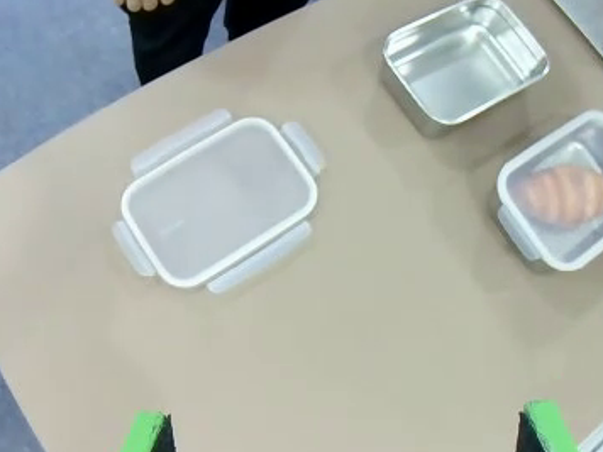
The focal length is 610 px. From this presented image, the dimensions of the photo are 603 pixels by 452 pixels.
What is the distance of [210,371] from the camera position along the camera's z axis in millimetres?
583

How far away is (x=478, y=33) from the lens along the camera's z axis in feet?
2.39

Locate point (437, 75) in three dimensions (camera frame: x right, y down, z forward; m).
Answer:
(0.161, -0.182, 0.710)

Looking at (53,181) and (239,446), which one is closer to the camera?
(239,446)

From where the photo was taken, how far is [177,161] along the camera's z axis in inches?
25.08

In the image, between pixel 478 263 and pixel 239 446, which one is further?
pixel 478 263

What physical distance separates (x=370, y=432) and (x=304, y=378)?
85 mm

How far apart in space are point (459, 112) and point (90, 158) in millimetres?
422

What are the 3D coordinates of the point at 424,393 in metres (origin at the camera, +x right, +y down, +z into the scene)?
(0.122, 0.168, 0.593)

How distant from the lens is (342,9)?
725mm

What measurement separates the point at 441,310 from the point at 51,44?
153.0 centimetres

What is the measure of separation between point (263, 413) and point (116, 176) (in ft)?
0.95

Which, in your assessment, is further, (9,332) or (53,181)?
(53,181)

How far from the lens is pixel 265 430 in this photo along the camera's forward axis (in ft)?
1.87

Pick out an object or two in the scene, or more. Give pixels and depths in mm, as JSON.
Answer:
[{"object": "white plastic lid", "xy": [217, 198], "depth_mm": 632}, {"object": "open steel airtight container", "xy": [466, 60], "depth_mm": 721}]

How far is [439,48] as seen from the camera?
71.9cm

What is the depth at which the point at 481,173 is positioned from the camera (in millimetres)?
676

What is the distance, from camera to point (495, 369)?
60.7cm
